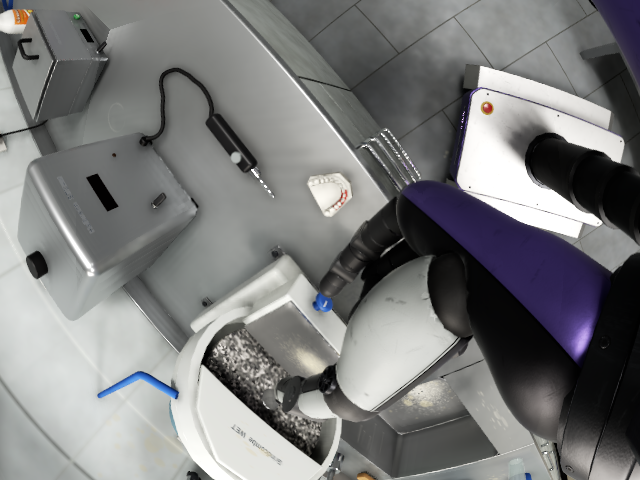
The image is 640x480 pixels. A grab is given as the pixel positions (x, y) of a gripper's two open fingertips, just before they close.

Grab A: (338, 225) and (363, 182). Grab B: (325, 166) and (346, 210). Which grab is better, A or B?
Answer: B

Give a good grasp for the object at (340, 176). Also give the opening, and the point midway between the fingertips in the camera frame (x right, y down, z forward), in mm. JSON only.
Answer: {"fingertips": [[310, 168], [351, 207]], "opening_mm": 89, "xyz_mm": [17, -82, 484]}

